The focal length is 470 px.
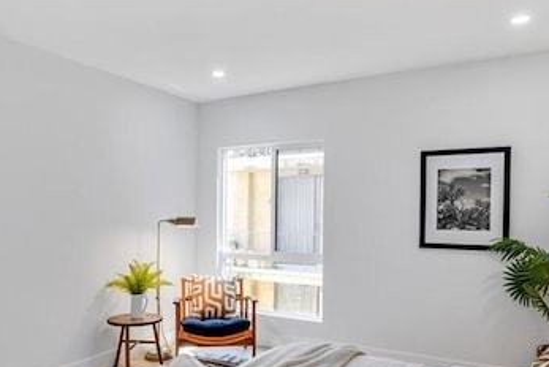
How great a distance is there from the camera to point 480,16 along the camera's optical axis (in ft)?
10.3

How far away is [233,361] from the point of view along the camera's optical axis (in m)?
4.03

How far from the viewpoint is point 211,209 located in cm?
513

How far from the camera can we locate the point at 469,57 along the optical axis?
395cm

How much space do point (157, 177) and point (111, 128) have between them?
73 centimetres

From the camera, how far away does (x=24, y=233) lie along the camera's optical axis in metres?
3.31

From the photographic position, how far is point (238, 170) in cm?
520

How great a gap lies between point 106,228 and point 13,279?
3.15 ft

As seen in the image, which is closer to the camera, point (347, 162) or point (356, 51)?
point (356, 51)

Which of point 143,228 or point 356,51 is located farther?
point 143,228

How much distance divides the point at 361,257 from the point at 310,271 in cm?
60

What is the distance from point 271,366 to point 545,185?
2.65m

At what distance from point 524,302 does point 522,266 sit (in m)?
0.31

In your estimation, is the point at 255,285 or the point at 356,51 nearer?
the point at 356,51

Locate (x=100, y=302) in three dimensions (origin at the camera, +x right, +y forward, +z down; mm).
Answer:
(-1523, 3933, 1043)

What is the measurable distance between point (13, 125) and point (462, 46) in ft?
10.9

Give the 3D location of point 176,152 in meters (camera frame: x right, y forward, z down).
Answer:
(-1.05, 4.95, -0.32)

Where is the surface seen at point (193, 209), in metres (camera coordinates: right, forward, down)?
(-0.91, 5.18, 0.30)

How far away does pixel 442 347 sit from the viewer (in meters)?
3.98

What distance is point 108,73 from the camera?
4117 mm

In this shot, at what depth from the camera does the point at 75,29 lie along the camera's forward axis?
3.15m
